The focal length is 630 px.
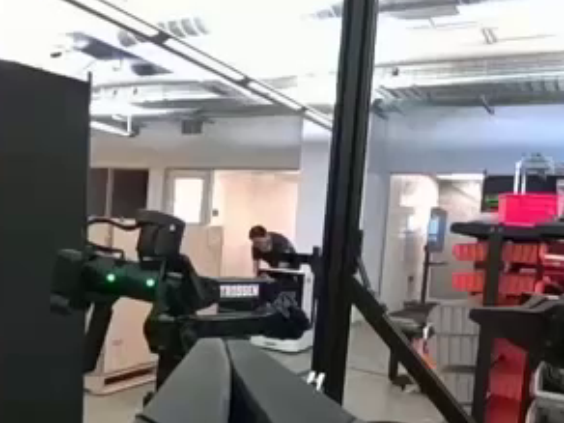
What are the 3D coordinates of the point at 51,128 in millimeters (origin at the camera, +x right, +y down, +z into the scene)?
(-946, -345, 2468)

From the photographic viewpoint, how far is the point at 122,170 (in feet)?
16.32

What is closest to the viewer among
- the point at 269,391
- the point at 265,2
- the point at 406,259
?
the point at 269,391

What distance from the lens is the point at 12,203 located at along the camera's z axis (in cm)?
233.6

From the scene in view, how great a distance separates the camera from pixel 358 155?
821 millimetres

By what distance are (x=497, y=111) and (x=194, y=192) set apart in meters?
2.46

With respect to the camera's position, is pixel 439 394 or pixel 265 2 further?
pixel 265 2

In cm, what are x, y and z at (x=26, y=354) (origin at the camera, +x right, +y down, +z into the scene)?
(-102.9, 57.5, 235.4)

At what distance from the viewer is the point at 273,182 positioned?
497.1 cm

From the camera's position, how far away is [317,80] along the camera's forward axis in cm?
525.4

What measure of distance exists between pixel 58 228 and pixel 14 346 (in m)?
0.51

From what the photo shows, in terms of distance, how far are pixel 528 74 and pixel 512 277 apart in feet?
9.01

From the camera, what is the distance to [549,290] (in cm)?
246.7

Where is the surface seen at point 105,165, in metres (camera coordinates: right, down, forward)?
(-1.441, -0.381, 4.963)

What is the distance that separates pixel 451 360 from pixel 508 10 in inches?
103.55

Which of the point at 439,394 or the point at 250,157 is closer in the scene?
the point at 439,394

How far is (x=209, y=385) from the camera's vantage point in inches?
3.24

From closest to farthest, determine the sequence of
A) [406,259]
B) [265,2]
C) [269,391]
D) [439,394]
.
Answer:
[269,391] → [439,394] → [265,2] → [406,259]

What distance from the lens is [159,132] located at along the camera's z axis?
5.08 m

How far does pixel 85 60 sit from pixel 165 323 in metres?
4.39

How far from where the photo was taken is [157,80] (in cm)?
508.6

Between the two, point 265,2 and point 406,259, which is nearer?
point 265,2

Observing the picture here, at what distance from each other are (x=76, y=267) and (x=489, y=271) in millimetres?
2150
